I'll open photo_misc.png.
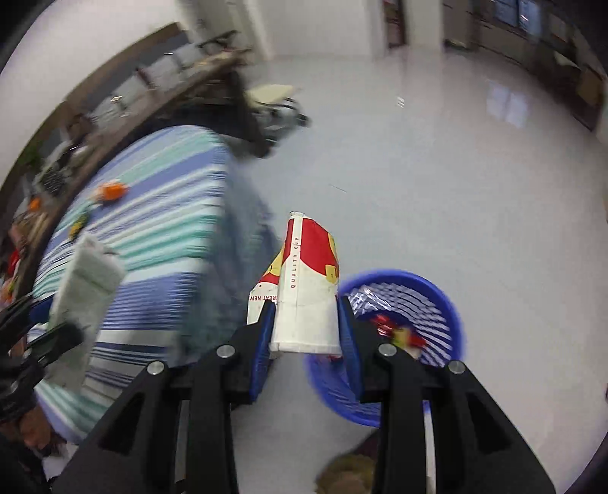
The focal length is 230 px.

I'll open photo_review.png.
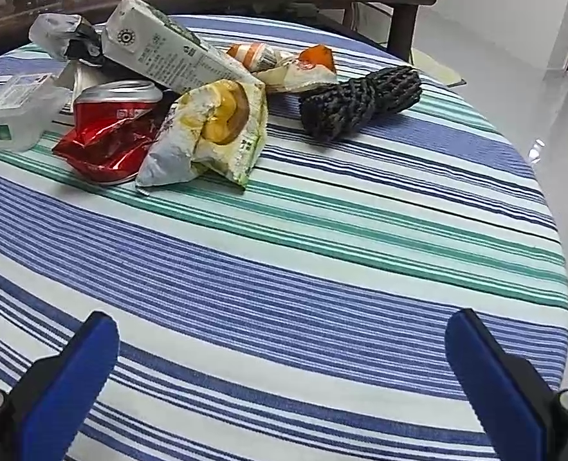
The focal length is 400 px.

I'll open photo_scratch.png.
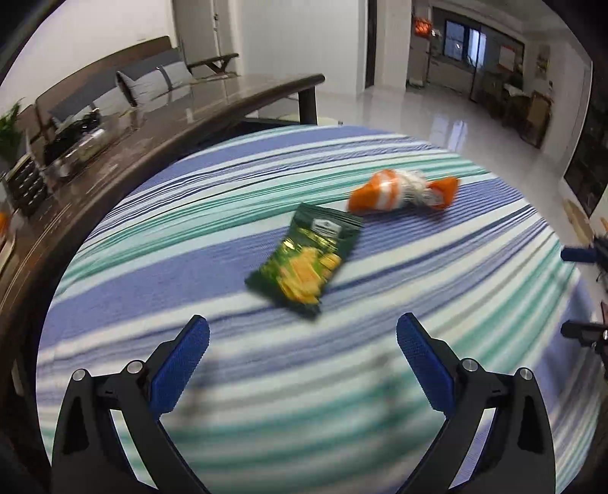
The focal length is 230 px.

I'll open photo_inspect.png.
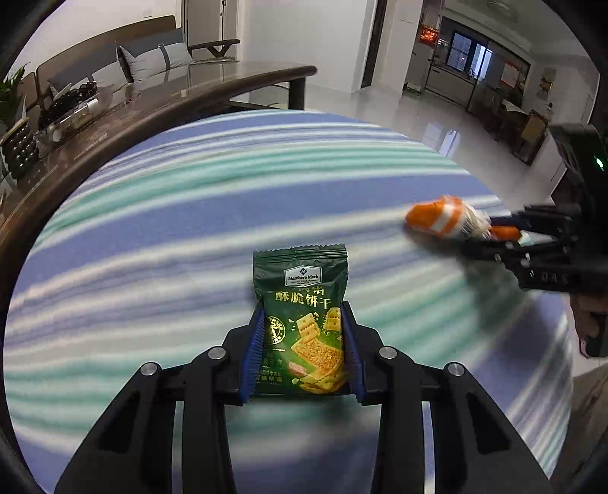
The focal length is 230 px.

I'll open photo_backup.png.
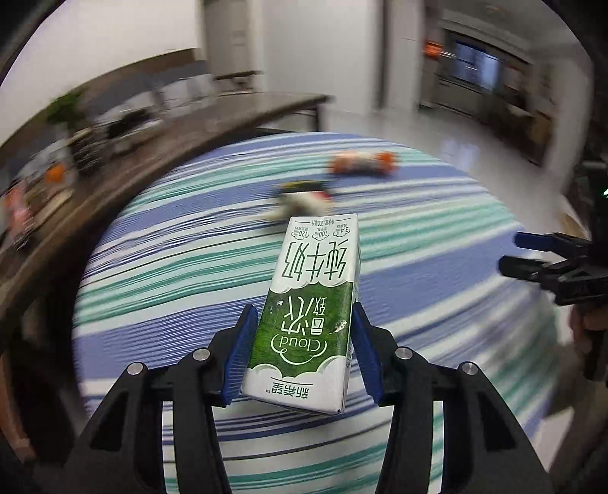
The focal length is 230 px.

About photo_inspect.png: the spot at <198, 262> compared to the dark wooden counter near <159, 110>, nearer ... the spot at <198, 262>
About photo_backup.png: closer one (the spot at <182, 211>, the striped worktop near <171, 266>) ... the striped worktop near <171, 266>
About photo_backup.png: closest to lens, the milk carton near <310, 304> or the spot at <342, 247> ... the milk carton near <310, 304>
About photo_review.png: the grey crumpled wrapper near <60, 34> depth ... 219mm
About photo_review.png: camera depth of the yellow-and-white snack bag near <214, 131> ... 226mm
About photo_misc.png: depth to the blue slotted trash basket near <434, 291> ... 348mm
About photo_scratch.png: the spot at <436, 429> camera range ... 88mm
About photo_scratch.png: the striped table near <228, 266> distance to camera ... 166mm
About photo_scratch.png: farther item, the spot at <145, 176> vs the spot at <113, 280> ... the spot at <145, 176>
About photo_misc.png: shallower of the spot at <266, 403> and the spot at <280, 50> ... the spot at <266, 403>
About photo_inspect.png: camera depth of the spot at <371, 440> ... 90mm
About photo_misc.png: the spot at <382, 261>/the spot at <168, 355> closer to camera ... the spot at <168, 355>
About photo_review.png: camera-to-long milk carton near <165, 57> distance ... 244mm
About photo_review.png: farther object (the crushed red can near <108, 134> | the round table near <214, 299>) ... the crushed red can
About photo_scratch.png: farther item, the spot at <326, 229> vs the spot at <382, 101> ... the spot at <382, 101>
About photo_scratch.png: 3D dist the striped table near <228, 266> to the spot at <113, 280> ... 119mm
